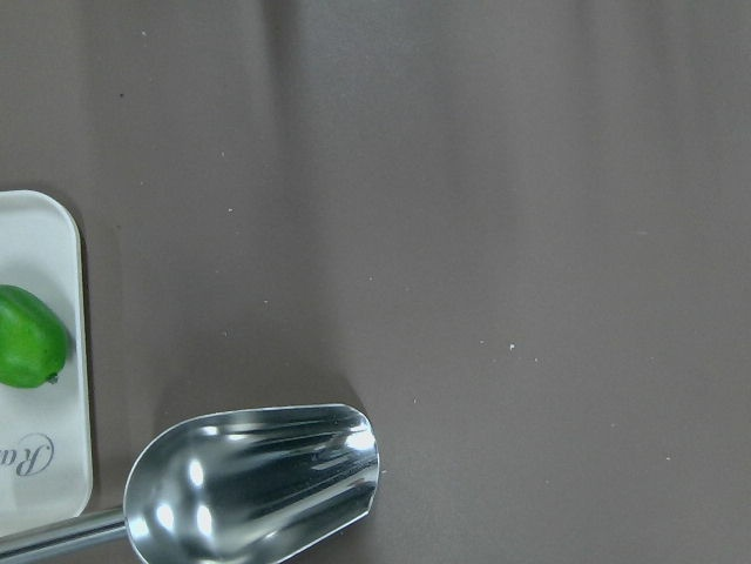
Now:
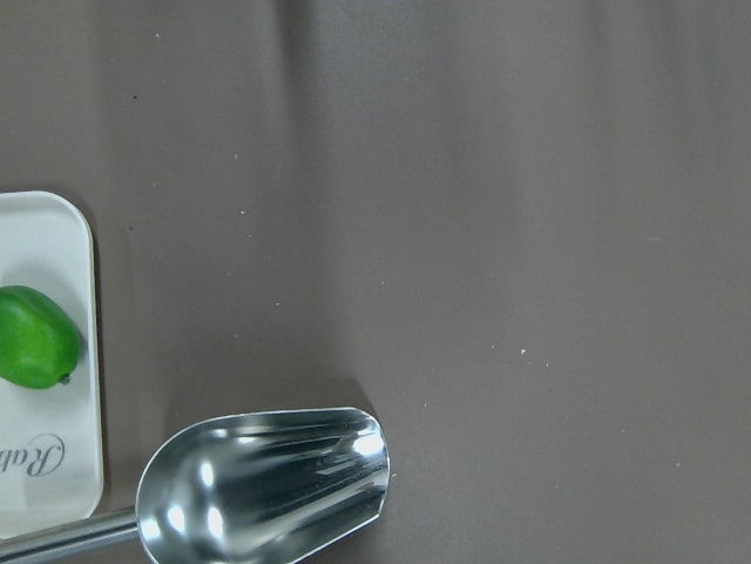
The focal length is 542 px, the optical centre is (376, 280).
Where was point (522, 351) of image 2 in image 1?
[512, 347]
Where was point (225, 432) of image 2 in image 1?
[215, 430]
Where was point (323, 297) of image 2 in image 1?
[312, 294]
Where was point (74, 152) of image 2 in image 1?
[61, 150]
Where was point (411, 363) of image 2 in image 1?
[400, 359]
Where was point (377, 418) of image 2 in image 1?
[366, 415]
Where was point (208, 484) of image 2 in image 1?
[197, 482]
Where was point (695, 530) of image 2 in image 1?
[685, 523]
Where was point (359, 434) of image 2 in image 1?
[352, 430]
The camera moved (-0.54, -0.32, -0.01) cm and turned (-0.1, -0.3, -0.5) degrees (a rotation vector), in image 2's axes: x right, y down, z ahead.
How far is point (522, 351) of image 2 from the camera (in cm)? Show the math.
Match in image 1: (512, 347)
Lens distortion: small
Corrected for the turn = (512, 347) rotated by (0.1, 0.3, 0.5) degrees = (514, 347)
Disparity in x = 514 - 522 = -8 px, too small to triangulate
Depth by eye: about 34.8 cm
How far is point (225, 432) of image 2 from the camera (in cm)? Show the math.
Match in image 1: (215, 430)
Lens distortion: small
Corrected for the turn = (215, 430) rotated by (0.1, 0.3, 0.5) degrees = (217, 427)
Disparity in x = 217 - 225 = -8 px, too small to triangulate
Depth by eye: about 32.3 cm
